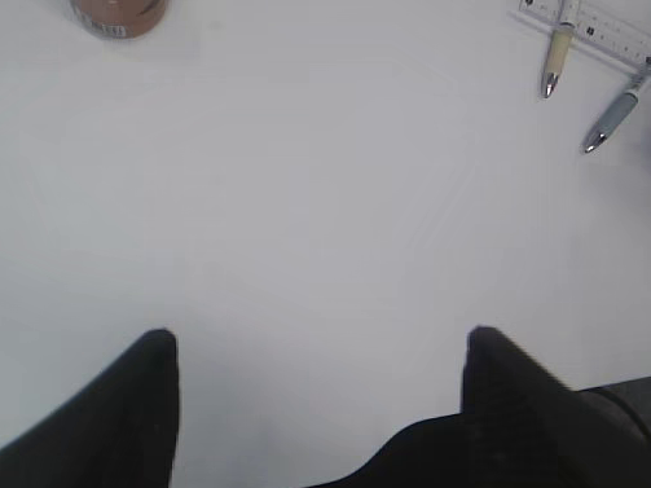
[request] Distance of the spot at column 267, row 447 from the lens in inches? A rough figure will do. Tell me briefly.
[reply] The range from the camera to the spot at column 267, row 447 is 15 inches.
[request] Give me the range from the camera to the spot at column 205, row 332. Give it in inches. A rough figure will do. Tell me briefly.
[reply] The distance between the lens and the spot at column 205, row 332 is 15 inches.
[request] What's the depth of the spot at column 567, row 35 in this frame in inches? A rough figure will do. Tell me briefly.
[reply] The camera is separated from the spot at column 567, row 35 by 18 inches.
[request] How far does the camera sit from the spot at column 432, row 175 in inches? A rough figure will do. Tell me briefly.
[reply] From the lens, the spot at column 432, row 175 is about 17 inches away.
